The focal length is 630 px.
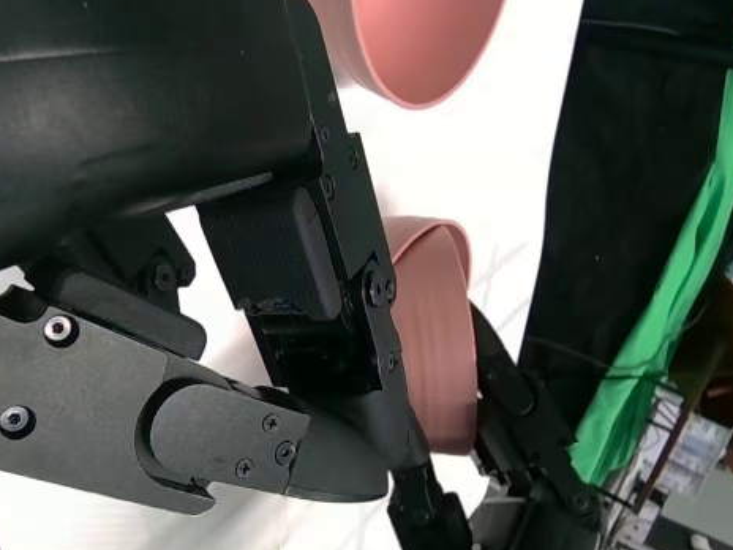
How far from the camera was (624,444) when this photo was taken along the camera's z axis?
108.8 cm

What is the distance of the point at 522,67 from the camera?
0.458m

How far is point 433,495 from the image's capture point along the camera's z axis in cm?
25.9

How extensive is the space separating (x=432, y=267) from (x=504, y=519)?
4.22 inches

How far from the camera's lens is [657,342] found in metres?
0.920

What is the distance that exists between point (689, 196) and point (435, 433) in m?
0.657

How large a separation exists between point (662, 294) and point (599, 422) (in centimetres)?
25.2

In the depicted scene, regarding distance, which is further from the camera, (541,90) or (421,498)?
(541,90)

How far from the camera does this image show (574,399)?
1.010 metres

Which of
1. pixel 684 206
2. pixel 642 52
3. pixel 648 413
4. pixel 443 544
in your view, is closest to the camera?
pixel 443 544

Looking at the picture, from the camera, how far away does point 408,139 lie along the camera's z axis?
369mm

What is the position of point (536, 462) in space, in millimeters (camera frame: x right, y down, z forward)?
(65, 72, 241)

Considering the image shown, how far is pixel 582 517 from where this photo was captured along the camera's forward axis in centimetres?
23.6

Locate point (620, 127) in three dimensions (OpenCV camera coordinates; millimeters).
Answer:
(308, -179, 796)

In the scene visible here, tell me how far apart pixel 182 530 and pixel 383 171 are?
8.82 inches

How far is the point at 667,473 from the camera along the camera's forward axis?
3.432 ft

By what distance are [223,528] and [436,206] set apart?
24.5 cm

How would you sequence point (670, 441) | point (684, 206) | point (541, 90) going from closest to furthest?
point (541, 90), point (684, 206), point (670, 441)

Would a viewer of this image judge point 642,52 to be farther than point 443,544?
Yes

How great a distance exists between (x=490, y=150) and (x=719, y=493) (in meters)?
1.266

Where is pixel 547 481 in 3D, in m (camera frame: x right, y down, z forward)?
(0.069, 0.079, 0.240)

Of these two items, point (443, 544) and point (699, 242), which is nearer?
point (443, 544)

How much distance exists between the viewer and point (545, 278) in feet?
3.096
